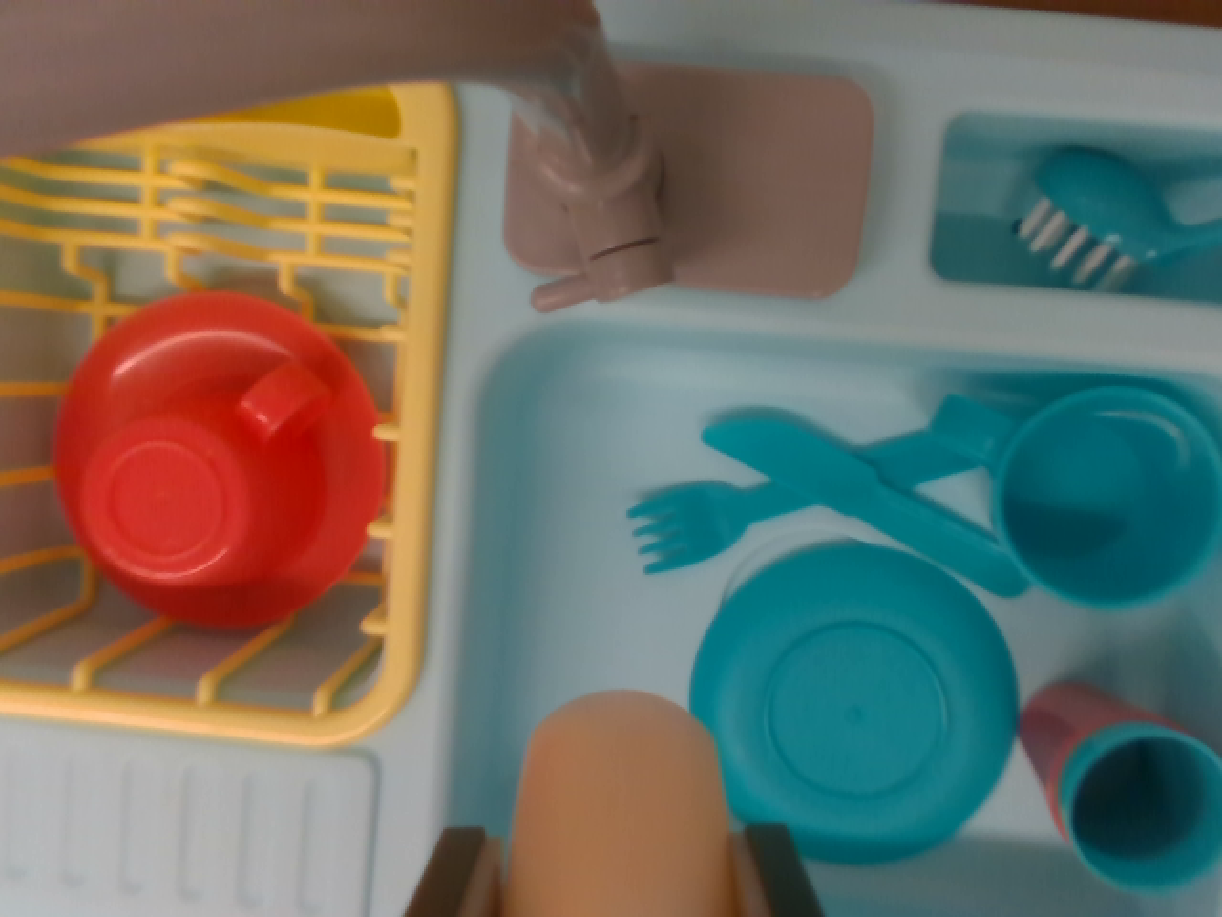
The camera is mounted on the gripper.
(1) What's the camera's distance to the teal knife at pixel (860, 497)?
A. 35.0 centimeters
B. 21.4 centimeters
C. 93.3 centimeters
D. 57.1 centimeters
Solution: A. 35.0 centimeters
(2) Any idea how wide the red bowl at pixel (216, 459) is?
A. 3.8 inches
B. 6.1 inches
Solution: A. 3.8 inches
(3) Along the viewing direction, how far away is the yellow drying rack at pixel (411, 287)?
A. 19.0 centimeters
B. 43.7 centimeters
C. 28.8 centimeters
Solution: C. 28.8 centimeters
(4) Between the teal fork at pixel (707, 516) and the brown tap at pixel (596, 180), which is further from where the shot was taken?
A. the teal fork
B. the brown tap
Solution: A. the teal fork
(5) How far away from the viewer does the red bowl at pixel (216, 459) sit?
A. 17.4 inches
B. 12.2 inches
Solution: B. 12.2 inches
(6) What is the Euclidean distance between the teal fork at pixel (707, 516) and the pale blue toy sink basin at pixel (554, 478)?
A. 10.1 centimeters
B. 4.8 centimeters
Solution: B. 4.8 centimeters
